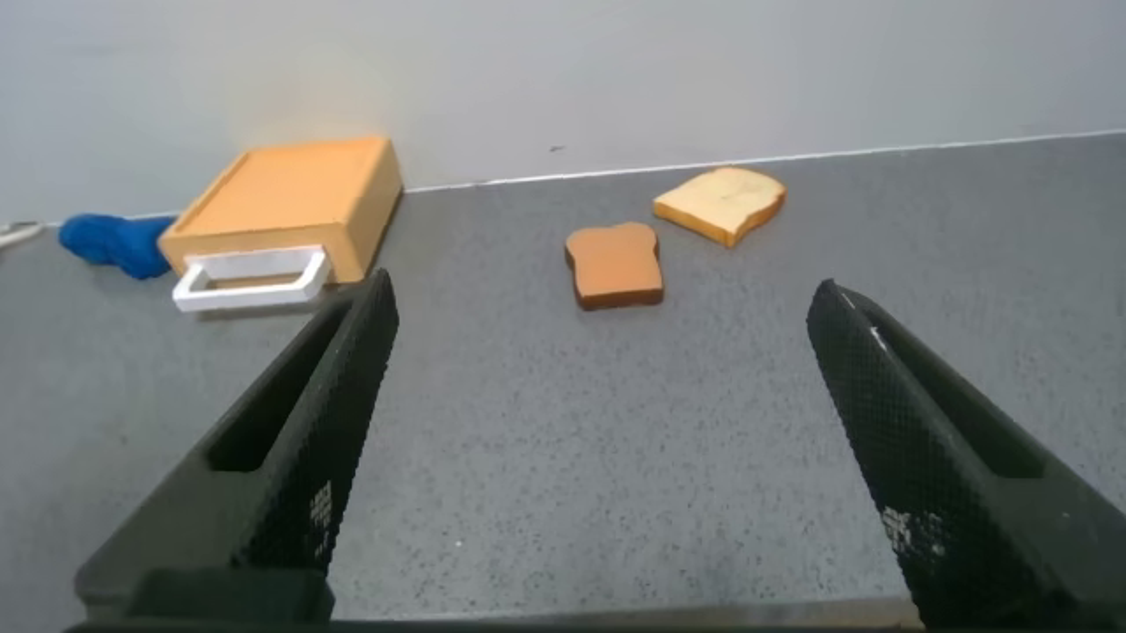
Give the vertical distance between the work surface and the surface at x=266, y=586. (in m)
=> 0.297 m.
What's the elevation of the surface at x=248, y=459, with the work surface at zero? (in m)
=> 0.291 m.
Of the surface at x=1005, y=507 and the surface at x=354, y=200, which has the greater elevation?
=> The surface at x=1005, y=507.
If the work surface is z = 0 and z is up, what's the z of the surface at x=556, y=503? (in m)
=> 0.000 m.
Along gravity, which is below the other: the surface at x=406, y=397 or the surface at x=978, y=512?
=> The surface at x=406, y=397.
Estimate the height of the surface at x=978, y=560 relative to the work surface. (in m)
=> 0.281 m.
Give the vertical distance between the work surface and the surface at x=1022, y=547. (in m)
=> 0.288 m.
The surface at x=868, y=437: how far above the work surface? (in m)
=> 0.270 m.
